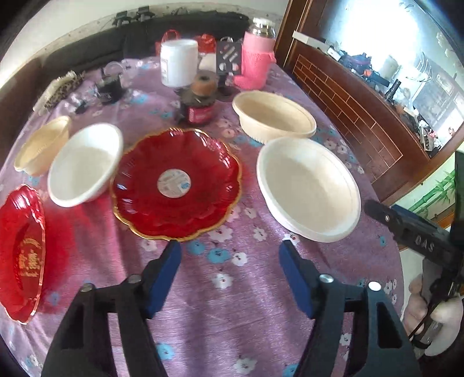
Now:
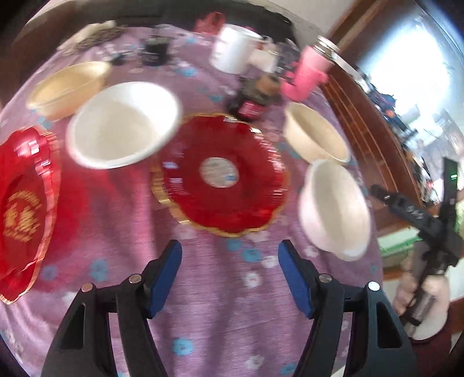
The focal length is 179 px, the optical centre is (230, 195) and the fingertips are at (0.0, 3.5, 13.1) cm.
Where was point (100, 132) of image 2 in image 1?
[73, 176]
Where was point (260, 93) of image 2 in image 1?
[197, 96]
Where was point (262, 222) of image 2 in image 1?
[216, 220]
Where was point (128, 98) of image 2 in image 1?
[87, 141]
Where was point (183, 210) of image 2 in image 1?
[141, 225]
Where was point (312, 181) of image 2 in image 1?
[262, 166]
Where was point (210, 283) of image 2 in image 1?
[176, 289]
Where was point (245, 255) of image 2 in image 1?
[211, 256]
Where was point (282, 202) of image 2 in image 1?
[236, 196]
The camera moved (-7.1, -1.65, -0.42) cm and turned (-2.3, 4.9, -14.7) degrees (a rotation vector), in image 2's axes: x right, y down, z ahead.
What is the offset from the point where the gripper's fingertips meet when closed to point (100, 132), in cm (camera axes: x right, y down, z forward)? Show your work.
Match in image 1: (73, 176)
Lens distortion: too large to triangulate
Depth by eye ≈ 17.2 cm
Right of the camera ≈ -16.4 cm
Down from the camera ≈ -8.0 cm
Offset = (right, down, depth) − fingertips = (-16.4, -8.0, 17.2) − (0.0, 3.5, 13.1) = (-16.4, -11.5, 4.1) cm
Would closing now pinch that exact spot? no
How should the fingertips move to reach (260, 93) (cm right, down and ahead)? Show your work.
Match in image 1: (197, 96)
Lens distortion: too large to triangulate
Depth by eye ≈ 22.4 cm
Right of the camera ≈ 4.4 cm
Down from the camera ≈ -14.8 cm
Offset = (right, down, depth) − fingertips = (4.4, -14.8, 22.4) − (0.0, 3.5, 13.1) = (4.4, -18.3, 9.3) cm
Would closing now pinch that exact spot? no
